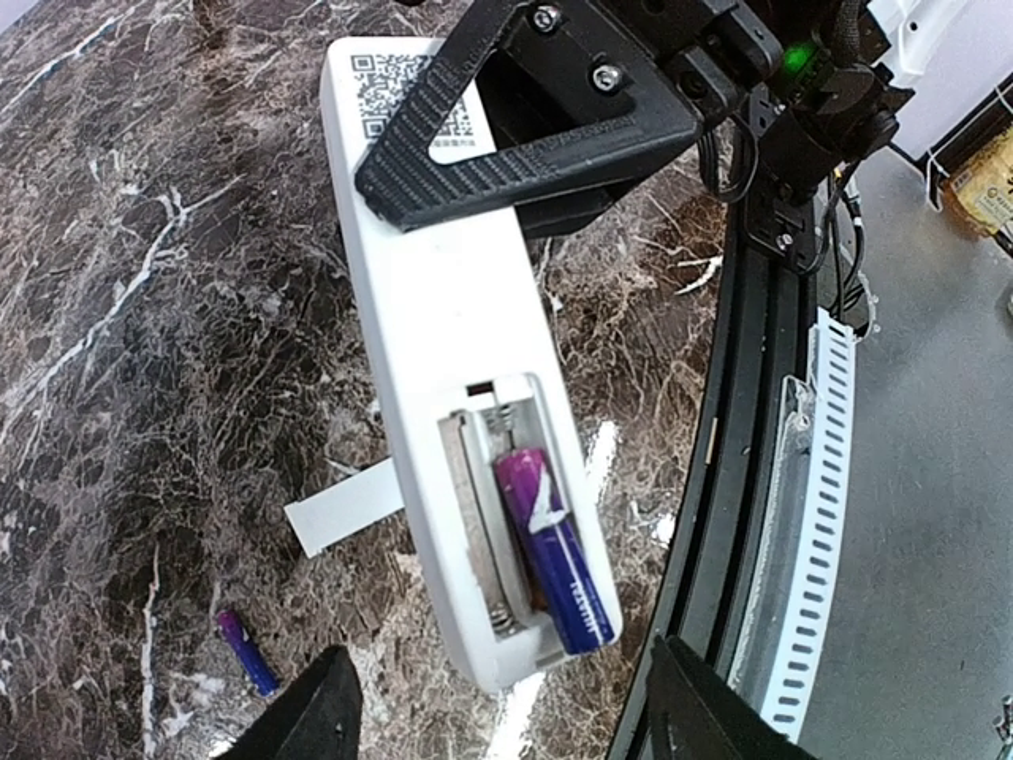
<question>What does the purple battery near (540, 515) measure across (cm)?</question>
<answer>About 1.0 cm.</answer>
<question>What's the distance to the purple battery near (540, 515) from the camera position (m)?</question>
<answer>Depth: 0.101 m.</answer>
